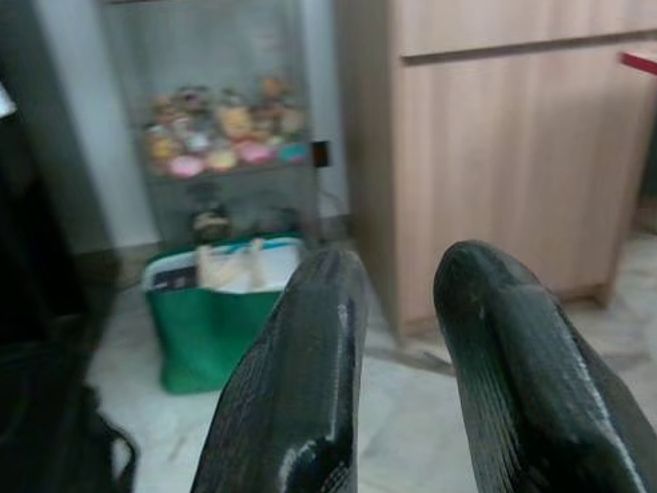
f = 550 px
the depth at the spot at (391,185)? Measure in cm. 106.6 centimeters
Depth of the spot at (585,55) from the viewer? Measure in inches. 38.3 inches
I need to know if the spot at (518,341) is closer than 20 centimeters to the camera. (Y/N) Y
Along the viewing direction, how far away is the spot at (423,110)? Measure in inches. 38.4 inches
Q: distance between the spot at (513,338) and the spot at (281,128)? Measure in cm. 120.7 centimeters
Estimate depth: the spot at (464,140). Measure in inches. 40.3 inches
